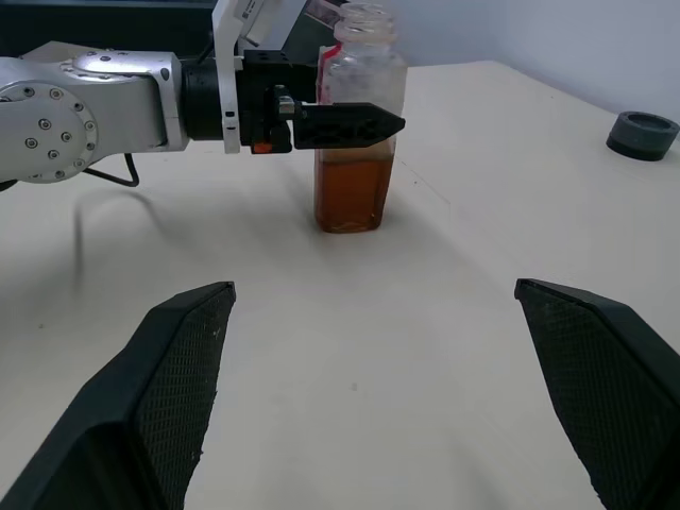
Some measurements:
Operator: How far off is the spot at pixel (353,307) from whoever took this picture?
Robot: Approximately 27.2 cm.
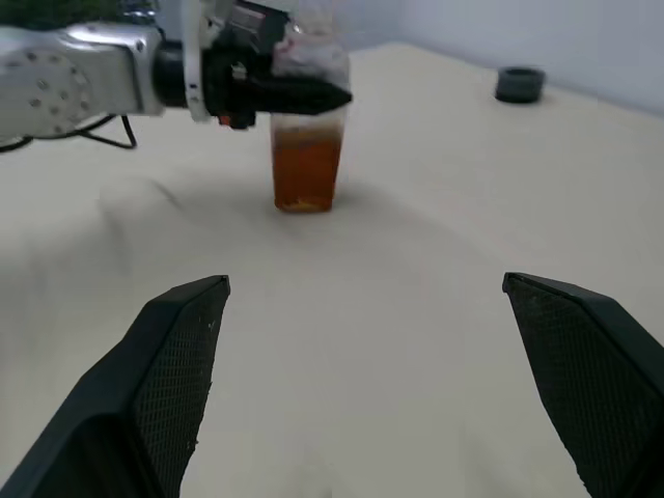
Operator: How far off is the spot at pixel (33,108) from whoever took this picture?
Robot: Approximately 26.1 cm.
